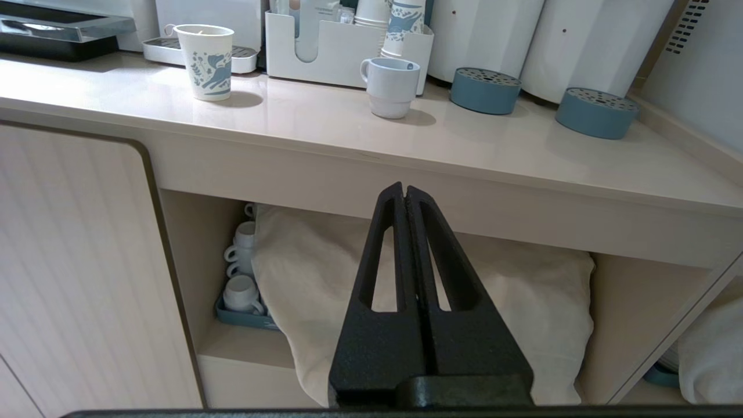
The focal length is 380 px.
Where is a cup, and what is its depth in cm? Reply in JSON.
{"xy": [390, 74], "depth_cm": 52.5}
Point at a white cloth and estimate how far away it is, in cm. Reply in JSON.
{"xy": [535, 276], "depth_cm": 74.9}
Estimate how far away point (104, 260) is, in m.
0.593
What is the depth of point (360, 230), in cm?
80.1
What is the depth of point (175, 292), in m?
0.628
